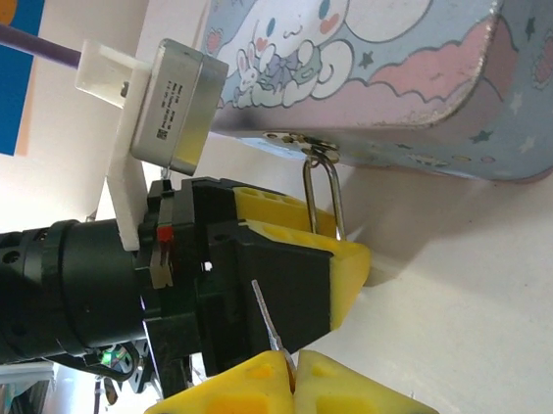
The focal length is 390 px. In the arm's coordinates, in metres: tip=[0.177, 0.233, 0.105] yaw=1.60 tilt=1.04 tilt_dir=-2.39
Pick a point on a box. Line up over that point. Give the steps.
Box: at (397, 79)
Spot straight below the gripper: (467, 356)
Gap right in the image ≈ 0.022 m, after correcting for the viewing angle (in raw pixels, the point is left of the landing spot)
Gap up in the image ≈ 0.079 m
Image right, in the arm's axes = (cos(yaw), sin(yaw)) = (cos(1.60), sin(1.60)) = (-0.029, 1.000)
Image up, in the arm's axes = (-sin(yaw), cos(yaw)) = (-1.000, -0.029)
Move = gap right · image right + gap up · image up = 0.022 · (-0.029, 1.000) + 0.079 · (-1.000, -0.029) = (-0.080, 0.020) m
New position = tip + move = (0.177, 0.233) + (-0.080, 0.020) = (0.097, 0.253) m
Distance to move = √((-0.080)² + 0.020²) = 0.082 m
Already lined up (within 0.02 m)? 0.082 ≥ 0.02, so no
